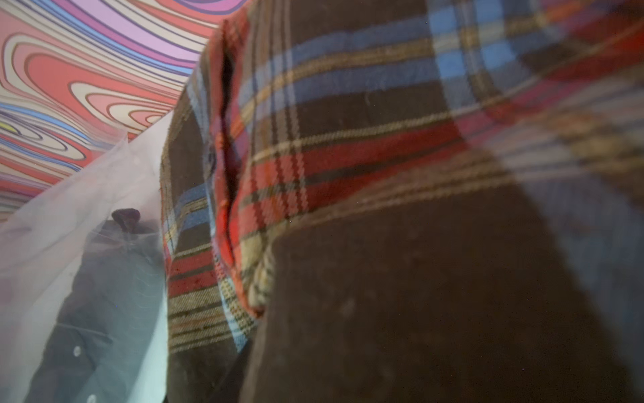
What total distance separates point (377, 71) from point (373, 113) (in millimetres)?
11

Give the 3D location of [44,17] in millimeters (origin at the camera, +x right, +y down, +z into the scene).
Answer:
(-352, -226, 296)

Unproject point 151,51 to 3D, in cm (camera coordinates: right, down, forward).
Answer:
(-24.8, -21.5, 34.7)

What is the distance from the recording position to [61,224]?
1.603ft

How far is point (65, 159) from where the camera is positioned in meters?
0.51

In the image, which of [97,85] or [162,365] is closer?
[162,365]

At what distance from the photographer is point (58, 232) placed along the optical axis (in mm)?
485

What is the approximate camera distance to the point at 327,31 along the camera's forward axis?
63mm

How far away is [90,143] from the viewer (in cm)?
47.6

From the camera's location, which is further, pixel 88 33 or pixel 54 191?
pixel 54 191

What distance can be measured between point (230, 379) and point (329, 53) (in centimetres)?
8.8

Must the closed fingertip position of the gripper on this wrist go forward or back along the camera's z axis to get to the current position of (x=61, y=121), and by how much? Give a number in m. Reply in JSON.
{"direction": "forward", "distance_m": 0.329}

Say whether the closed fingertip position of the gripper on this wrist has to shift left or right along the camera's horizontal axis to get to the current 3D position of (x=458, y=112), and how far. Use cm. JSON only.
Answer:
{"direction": "right", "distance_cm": 3.7}

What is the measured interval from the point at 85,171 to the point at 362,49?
27.33 inches

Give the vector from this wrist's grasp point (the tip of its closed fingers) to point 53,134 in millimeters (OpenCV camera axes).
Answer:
(-513, -175, 351)

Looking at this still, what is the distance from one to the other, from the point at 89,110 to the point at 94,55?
0.12 meters

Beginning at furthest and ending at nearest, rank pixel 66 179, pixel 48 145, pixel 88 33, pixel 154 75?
pixel 66 179 > pixel 48 145 > pixel 154 75 > pixel 88 33

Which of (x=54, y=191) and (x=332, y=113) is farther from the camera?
(x=54, y=191)

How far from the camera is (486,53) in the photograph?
0.189 feet

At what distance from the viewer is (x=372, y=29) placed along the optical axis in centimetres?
6.2

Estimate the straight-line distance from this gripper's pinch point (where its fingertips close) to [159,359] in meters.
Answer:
0.26

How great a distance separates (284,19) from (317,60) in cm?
1.8

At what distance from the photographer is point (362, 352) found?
0.04 m

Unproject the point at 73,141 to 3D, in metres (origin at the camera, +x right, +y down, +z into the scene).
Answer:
(-0.495, -0.116, 0.467)

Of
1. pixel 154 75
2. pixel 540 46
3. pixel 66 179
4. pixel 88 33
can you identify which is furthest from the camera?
pixel 66 179

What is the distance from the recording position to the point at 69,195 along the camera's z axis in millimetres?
511
